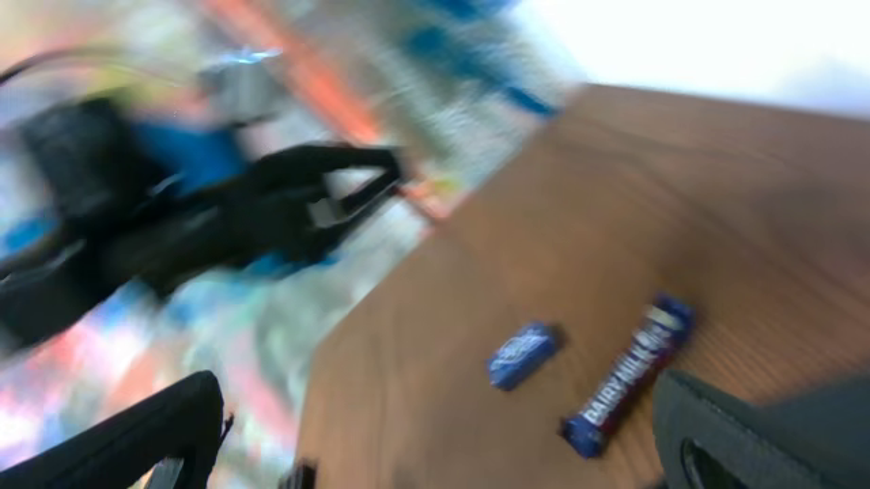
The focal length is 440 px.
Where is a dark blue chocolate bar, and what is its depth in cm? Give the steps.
Position in the image: (526, 351)
Opposite edges: (508, 340), (534, 370)
Size in the image = sqrt((534 - 508)^2 + (370 - 340)^2) = 40 px
Real size: about 4.1 cm
Distance = focal length * real size / size in the image = 440 * 4.1 / 40 = 45.1 cm
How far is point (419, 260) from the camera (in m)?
0.878
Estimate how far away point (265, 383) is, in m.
1.037
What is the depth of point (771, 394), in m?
0.289
